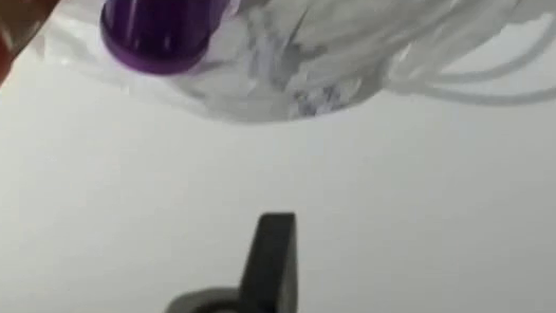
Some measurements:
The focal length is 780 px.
Question: how far is point (514,183) from point (479,267) in real life
Use metres.
Answer: 0.10m

Question: Farther one, point (514,183) or point (119,191)?
Answer: point (119,191)

Question: From where the camera sits, does point (291,236) lie nearer than point (397,130)? Answer yes or no.
Answer: yes

Question: I need to know: is point (220,124) nearer the camera than point (479,267) is? Answer yes or no.
Answer: yes

Question: Please tell me the depth of point (60,127) as seen from the camera. Use metres.
Answer: 0.47m

Question: How far do you reckon point (220,124) is from point (397,130) (metres)?
Answer: 0.10m

